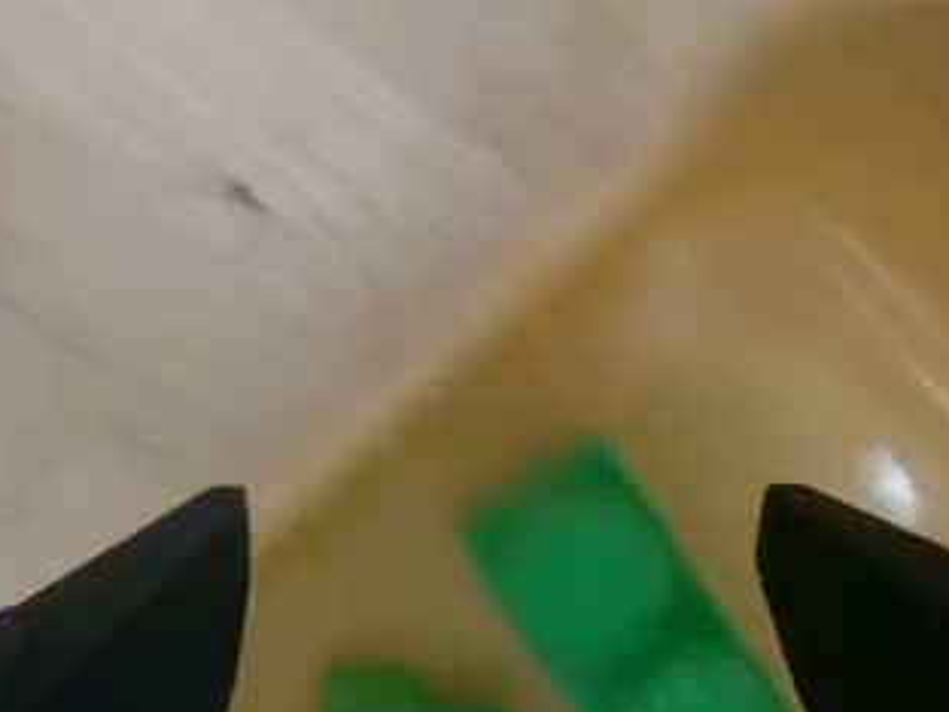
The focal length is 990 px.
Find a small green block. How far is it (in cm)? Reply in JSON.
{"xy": [609, 610], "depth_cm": 15.2}
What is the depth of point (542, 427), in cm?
18.4
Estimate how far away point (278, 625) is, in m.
0.190
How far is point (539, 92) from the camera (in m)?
0.184
